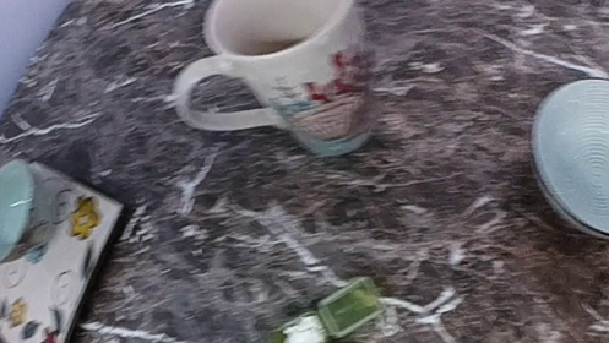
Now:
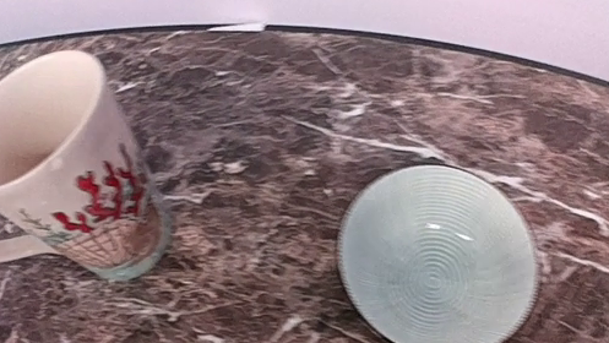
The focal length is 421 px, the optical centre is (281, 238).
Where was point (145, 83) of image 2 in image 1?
out of view
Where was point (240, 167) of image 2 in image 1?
[437, 68]
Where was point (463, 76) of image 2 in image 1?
out of view
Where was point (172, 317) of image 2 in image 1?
[378, 189]
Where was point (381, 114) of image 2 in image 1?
[556, 35]
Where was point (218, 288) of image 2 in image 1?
[420, 167]
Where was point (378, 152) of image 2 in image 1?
[554, 68]
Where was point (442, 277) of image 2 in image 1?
[606, 178]
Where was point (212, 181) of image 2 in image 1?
[412, 78]
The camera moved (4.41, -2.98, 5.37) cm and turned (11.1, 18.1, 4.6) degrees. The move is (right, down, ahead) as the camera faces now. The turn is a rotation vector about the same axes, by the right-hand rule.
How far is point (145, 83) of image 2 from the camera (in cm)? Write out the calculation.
In image 1: out of view, so can't triangulate
Depth ≈ 37.1 cm
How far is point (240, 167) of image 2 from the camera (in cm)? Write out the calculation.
In image 1: (437, 68)
Lens distortion: too large to triangulate
Depth ≈ 31.5 cm
